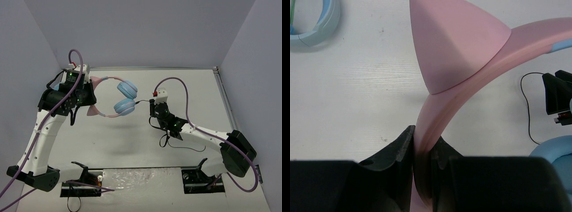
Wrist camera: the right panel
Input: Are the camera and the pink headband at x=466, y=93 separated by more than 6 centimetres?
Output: yes
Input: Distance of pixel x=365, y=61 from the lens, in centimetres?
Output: Roughly 42.6 centimetres from the viewpoint.
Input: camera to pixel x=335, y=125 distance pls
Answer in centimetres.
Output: 42.6 centimetres from the camera.
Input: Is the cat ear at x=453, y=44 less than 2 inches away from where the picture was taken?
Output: no
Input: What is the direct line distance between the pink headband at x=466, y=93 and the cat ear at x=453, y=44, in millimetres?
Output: Somewhere around 25 millimetres.
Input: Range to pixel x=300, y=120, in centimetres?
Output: About 41.3 centimetres from the camera.
